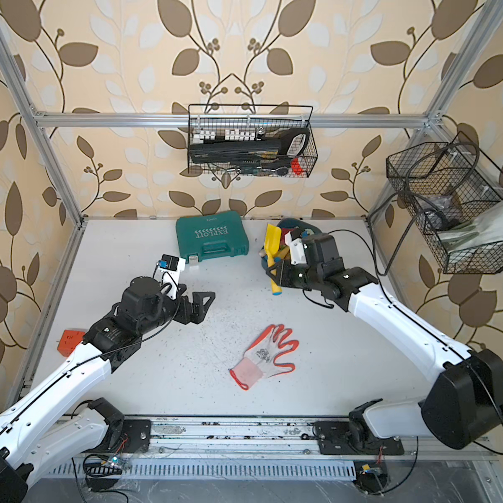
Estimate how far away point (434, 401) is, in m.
0.44
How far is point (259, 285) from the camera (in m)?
1.05
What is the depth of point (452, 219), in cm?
77.6
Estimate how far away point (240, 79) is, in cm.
86.5
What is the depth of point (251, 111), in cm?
93.2
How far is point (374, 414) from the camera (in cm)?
62.1
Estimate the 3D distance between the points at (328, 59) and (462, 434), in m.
0.85
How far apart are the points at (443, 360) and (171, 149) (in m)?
0.89
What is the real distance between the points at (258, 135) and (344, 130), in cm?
32.9
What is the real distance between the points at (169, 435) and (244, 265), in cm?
56.4
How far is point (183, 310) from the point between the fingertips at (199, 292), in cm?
11.0
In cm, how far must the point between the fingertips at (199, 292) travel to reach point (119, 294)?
24.2
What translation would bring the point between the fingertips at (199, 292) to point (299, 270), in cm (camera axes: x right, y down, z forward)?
23.3, -5.7, -3.8
